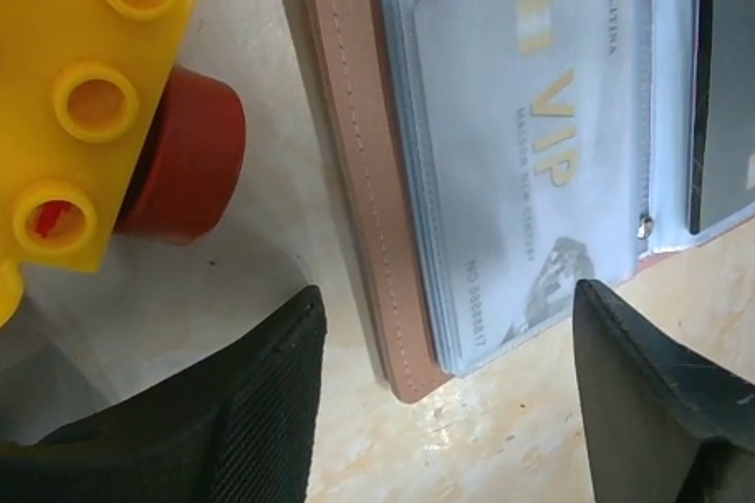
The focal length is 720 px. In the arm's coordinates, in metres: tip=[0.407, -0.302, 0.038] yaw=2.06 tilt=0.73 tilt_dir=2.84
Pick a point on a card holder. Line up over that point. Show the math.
Card holder: pixel (610, 38)
Where the gripper would land: (435, 283)
Gap right in the image: about 0.043 m
Gap up in the image: about 0.049 m
Image right, in the arm's axes = (cos(yaw), sin(yaw)) = (cos(2.06), sin(2.06)) = (-0.470, 0.883)
Image up, in the arm's axes = (-sin(yaw), cos(yaw)) = (-0.883, -0.470)
Move = gap right * image right + gap up * image up = 0.043 * (-0.470, 0.883) + 0.049 * (-0.883, -0.470) = (-0.063, 0.015) m
Goal = tip + move = (0.407, -0.302) + (-0.063, 0.015) = (0.344, -0.287) m
Distance to move = sqrt((-0.063)^2 + 0.015^2) = 0.065 m
Lined up already (within 0.02 m)? 0.065 >= 0.02, so no
